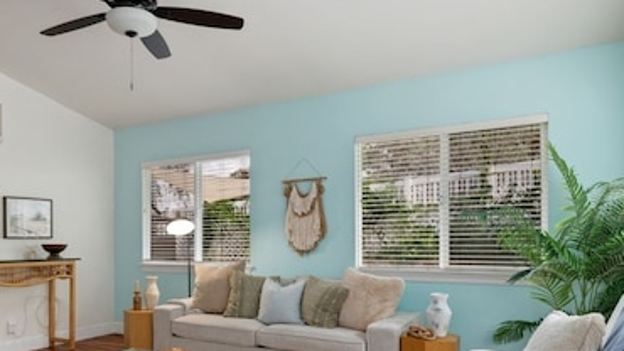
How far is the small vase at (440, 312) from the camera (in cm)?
363.9
